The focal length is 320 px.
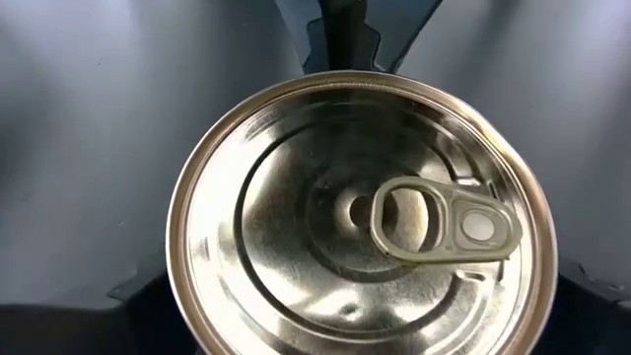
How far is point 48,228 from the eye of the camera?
0.397ft

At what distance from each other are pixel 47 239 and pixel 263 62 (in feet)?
0.418

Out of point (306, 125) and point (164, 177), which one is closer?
point (306, 125)

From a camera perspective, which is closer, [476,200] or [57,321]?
[57,321]

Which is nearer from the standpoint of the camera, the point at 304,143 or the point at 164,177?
the point at 304,143

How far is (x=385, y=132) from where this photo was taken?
0.081 metres

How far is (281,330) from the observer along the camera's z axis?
0.068m

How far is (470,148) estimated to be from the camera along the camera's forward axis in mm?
77

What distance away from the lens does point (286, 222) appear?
0.076 m

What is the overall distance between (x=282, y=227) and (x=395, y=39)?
5.6cm

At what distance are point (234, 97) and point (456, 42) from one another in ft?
0.471

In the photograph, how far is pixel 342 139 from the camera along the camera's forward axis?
8.1cm

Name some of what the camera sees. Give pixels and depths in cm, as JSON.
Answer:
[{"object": "gold-lidded can", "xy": [360, 217], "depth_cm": 7.5}]

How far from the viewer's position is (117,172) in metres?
0.136

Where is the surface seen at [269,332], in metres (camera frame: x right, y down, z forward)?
(-0.010, 0.032, 0.068)

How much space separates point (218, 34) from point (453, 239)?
0.185 meters

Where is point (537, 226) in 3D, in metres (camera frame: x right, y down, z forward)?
(0.048, 0.010, 0.070)

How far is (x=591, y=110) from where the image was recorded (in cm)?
17.1
